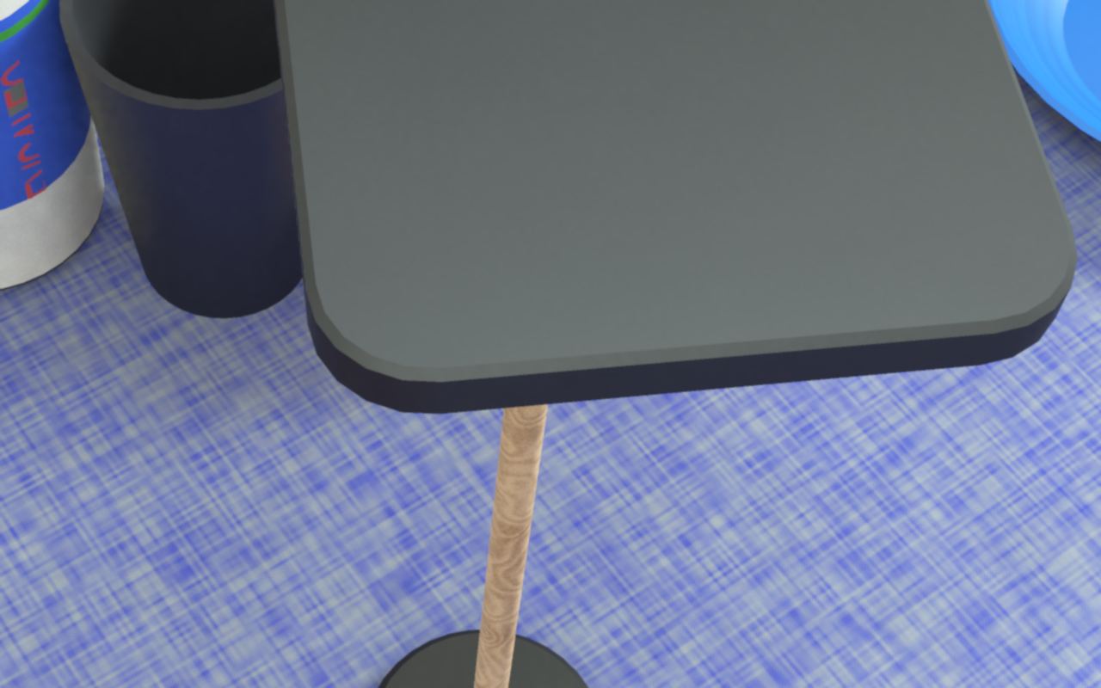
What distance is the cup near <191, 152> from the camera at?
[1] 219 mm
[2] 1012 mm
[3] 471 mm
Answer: 3
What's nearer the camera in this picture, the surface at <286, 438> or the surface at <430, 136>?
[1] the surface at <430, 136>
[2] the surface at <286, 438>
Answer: 1
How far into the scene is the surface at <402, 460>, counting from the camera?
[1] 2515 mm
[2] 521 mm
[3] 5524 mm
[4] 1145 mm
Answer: 2
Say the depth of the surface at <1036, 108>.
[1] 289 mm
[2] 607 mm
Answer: 2
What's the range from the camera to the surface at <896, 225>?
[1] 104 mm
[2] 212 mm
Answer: 2
